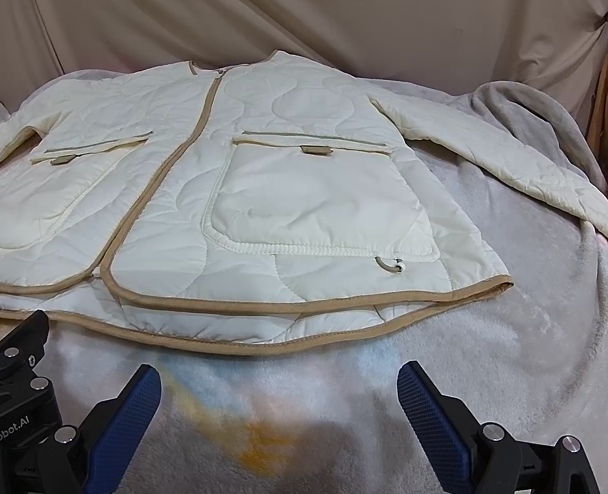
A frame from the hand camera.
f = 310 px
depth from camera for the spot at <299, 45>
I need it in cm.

54.6 cm

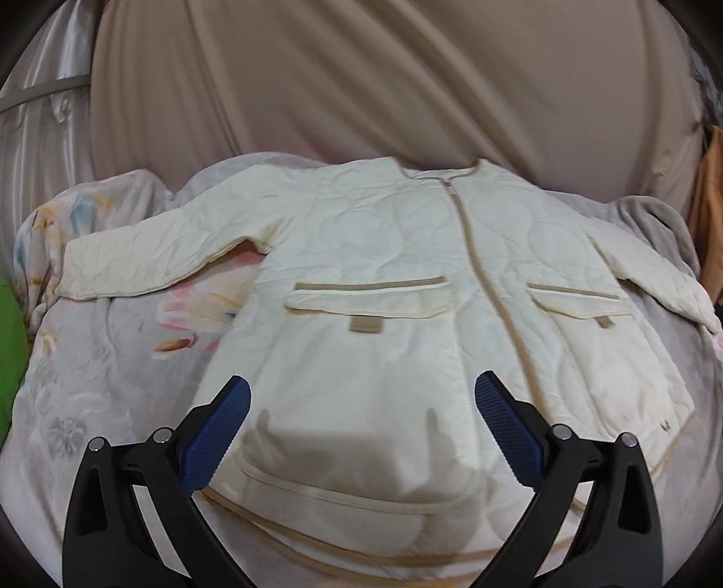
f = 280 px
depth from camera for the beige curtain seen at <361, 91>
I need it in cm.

41.2 cm

